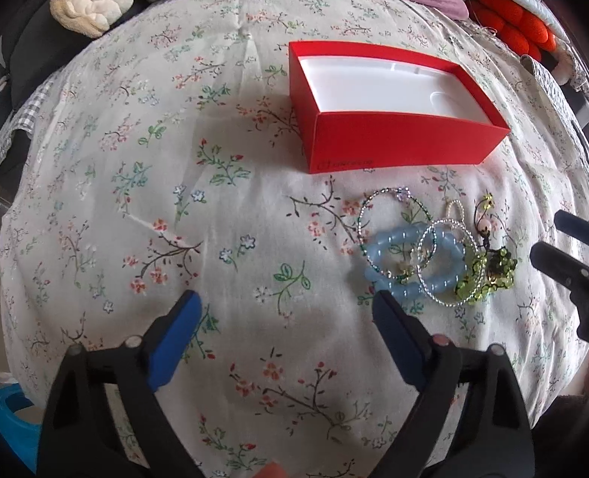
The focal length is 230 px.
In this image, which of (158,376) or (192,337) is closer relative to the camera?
(158,376)

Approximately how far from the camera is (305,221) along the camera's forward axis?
0.144 metres

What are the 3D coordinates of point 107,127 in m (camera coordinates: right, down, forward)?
(-0.204, -0.121, 0.169)

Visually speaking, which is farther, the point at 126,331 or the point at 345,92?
the point at 345,92

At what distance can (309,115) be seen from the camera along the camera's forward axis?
0.396ft

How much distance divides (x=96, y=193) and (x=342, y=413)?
25.1 centimetres

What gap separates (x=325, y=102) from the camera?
130 millimetres

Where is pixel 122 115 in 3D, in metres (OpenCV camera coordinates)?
(-0.185, -0.132, 0.171)

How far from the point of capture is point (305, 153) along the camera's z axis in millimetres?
154

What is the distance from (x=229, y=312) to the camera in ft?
0.410

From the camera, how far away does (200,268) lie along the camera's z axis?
130 mm

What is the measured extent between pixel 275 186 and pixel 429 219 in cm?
11.2

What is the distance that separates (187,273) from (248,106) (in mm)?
142

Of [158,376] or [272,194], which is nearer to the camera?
[158,376]

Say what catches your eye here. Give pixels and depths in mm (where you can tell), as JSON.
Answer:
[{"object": "pale-blue bead bracelet", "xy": [411, 258]}, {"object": "floral cloth", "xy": [152, 183], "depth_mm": 146}]

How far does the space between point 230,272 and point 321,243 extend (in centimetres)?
5.7

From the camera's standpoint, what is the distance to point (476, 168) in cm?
16.0

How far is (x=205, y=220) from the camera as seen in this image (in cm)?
13.9
